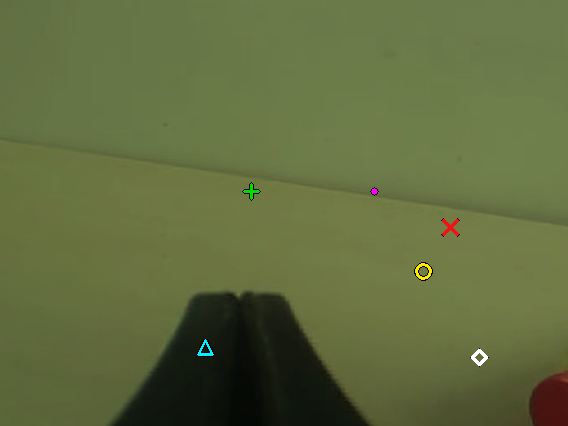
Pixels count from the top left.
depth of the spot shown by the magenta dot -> 0.719 metres
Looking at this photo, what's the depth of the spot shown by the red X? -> 0.698 metres
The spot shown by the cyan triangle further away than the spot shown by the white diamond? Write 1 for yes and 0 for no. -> 0
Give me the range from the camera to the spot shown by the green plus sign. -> 0.689 metres
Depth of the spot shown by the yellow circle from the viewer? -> 0.624 metres
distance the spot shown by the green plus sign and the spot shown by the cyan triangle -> 0.592 metres
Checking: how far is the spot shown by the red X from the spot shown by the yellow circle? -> 0.087 metres
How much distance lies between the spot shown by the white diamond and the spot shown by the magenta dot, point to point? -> 0.213 metres
